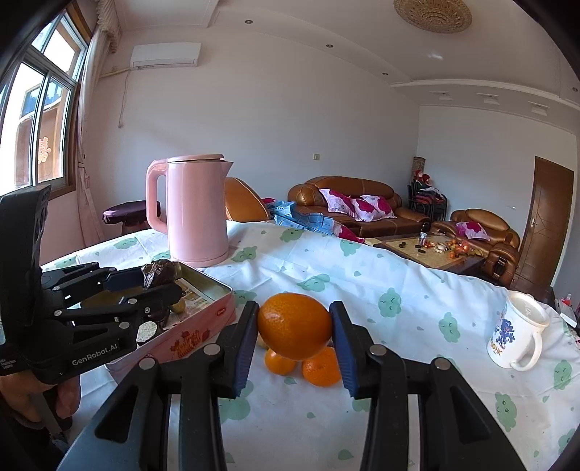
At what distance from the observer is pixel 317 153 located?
111.47 inches

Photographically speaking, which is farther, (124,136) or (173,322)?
(124,136)

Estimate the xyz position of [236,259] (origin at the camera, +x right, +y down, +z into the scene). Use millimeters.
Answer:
(-124, 22, 481)

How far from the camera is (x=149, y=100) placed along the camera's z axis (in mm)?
1610

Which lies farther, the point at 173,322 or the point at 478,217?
the point at 478,217

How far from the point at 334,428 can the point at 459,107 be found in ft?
16.335

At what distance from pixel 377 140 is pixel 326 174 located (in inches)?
48.71

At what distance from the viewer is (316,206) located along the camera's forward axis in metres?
2.537

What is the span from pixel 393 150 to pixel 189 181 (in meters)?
4.083

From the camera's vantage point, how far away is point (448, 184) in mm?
3327

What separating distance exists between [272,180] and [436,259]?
2.051 metres

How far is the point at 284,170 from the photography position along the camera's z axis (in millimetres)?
2703

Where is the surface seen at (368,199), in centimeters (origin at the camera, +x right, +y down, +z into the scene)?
(103.2, -69.0, 287.8)

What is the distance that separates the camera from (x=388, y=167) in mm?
3535

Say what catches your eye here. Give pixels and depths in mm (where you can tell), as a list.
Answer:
- tin (196, 339): 236 mm
- white printed mug (517, 337)

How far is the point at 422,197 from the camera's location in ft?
11.106

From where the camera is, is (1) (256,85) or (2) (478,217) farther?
(2) (478,217)

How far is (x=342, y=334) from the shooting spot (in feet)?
0.299
